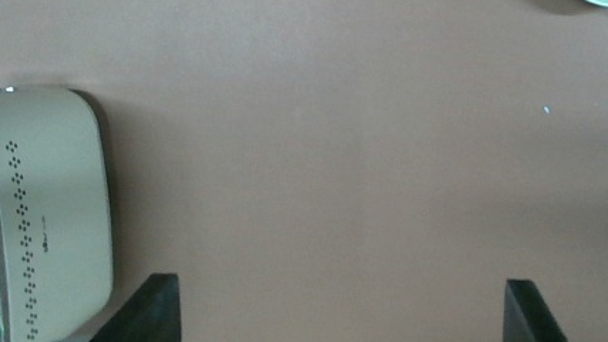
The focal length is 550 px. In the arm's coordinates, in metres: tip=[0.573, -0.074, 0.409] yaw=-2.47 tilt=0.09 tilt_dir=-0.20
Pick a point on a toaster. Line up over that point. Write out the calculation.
Toaster: at (13, 204)
Where the gripper would land: (391, 151)
Error right in the image ≈ -0.306 m
Error up in the image ≈ -0.024 m
Image right, in the arm's axes = (cos(yaw), sin(yaw)) = (cos(-2.47), sin(-2.47)) = (-0.783, -0.622)
Image up, in the arm's axes = (-sin(yaw), cos(yaw)) = (0.622, -0.783)
Move = error right * image right + error up * image up = -0.306 * (-0.783, -0.622) + (-0.024) * (0.622, -0.783) = (0.225, 0.209) m
Goal = tip + move = (0.573, -0.074) + (0.225, 0.209) = (0.798, 0.135) m
Length of the move = sqrt(0.225^2 + 0.209^2) = 0.307 m
Lined up before the move (within 0.02 m)? 0.307 >= 0.02, so no
